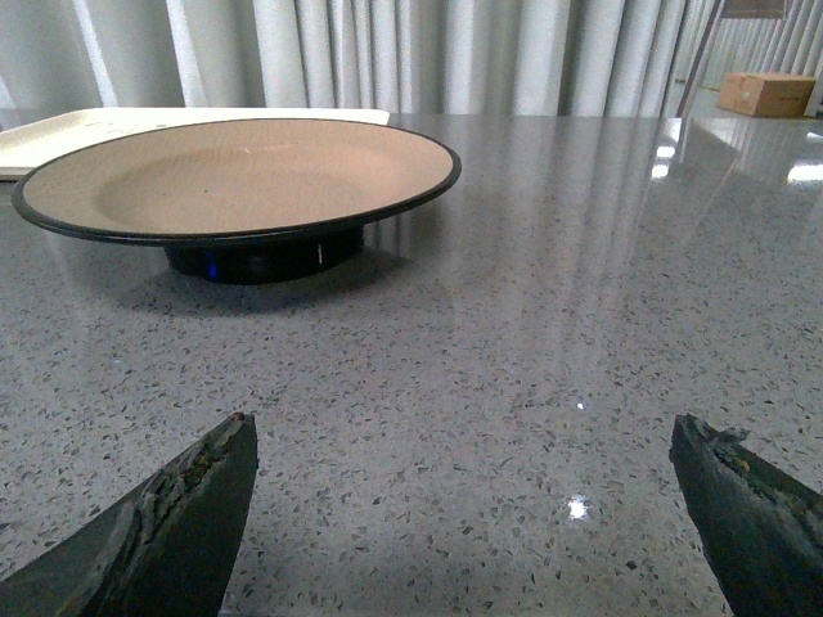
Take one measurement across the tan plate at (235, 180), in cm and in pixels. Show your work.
Actual span ≈ 20.8 cm
Edges: (13, 201), (457, 161)
Span in pixels = √((457 - 13)² + (201 - 161)²) = 446 px
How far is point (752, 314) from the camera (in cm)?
23.3
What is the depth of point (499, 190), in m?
0.394
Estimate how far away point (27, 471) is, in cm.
14.9
